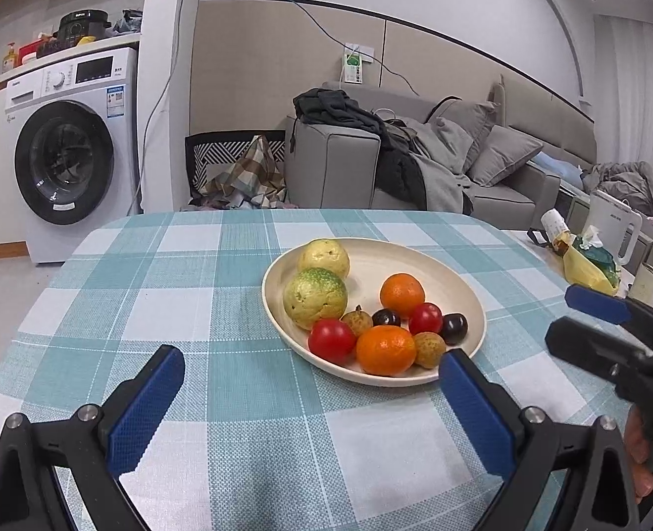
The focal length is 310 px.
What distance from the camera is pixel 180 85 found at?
1.00 metres

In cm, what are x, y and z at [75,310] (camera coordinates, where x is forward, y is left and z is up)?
(21.1, 23.3, -4.4)

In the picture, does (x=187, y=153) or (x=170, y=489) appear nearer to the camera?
(x=170, y=489)

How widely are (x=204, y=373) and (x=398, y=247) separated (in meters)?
0.24

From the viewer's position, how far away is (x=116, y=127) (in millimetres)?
781

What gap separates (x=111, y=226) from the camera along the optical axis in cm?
36.0

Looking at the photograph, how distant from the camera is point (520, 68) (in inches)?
65.41

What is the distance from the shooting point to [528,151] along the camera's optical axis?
4.172 ft

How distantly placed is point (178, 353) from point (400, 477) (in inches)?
5.46

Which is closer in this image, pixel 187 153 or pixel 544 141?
pixel 187 153

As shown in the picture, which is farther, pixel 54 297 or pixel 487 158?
pixel 487 158

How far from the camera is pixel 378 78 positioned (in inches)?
58.94

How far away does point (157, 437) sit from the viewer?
0.14 metres

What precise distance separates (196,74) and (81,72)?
699mm

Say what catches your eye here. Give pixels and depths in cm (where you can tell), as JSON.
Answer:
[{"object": "kettle", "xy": [611, 229]}, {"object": "washing machine", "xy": [71, 157], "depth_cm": 90.8}, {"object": "sofa", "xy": [500, 201], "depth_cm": 120.5}]

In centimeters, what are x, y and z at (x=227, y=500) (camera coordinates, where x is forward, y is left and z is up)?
(11.8, 4.9, -12.3)

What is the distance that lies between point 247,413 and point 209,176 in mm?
1523

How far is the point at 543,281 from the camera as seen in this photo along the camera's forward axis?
1.185ft
